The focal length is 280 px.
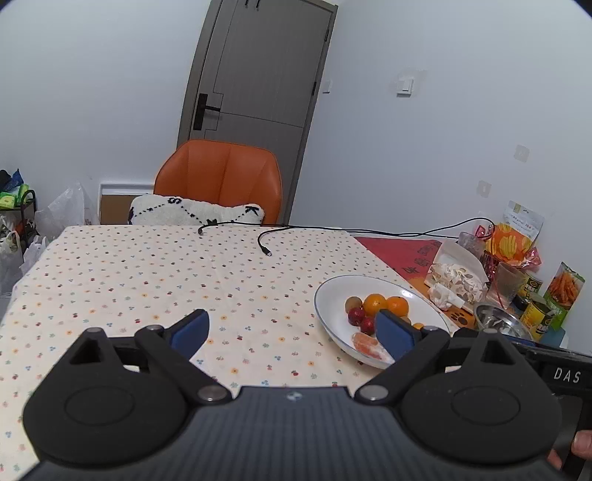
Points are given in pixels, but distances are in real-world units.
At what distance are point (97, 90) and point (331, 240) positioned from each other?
163.4cm

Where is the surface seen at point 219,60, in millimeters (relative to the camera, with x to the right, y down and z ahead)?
(-461, -1157, 1381)

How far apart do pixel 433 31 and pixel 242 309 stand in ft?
4.586

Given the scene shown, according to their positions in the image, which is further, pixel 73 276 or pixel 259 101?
pixel 259 101

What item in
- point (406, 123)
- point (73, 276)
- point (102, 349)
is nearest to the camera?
point (102, 349)

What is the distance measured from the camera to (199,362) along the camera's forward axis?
265mm

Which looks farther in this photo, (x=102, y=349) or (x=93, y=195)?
(x=93, y=195)

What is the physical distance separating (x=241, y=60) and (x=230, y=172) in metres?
1.007

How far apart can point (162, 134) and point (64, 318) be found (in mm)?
1542

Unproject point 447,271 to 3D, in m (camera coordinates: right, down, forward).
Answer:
(0.328, 0.053, 0.525)

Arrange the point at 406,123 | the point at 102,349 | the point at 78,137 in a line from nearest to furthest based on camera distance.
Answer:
the point at 102,349 < the point at 406,123 < the point at 78,137

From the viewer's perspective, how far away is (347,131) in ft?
4.878

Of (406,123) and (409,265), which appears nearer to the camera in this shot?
(409,265)

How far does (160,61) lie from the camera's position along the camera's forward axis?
123.4 cm

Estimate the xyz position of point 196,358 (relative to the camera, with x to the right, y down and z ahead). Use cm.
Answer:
(-10.6, 12.1, 26.8)

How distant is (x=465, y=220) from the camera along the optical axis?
0.880m

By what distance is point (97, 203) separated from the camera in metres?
1.383

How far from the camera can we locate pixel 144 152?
146.0 centimetres

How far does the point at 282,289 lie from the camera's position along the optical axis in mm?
435

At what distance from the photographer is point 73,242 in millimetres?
396

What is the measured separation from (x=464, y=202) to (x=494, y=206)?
132 millimetres

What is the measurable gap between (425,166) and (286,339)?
3.312 feet

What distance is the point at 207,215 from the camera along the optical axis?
0.895 metres
